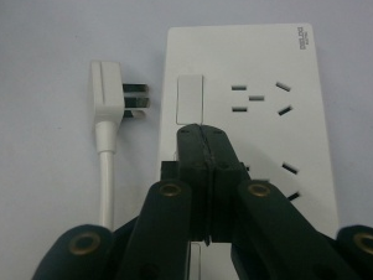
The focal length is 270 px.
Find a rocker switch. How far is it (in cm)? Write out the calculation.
Location: (190, 98)
Edges: (177, 99), (202, 99)
Size in the image = 202 - 177 = 25 px
Physical size ~ 1.3 cm
Depth = focal length * physical size / size in the image = 270 * 1.3 / 25 = 14.0 cm
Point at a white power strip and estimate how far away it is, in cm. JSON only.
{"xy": [259, 106], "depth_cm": 13.9}
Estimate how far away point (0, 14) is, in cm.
21.6
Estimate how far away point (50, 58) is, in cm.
19.6
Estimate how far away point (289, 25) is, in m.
0.153
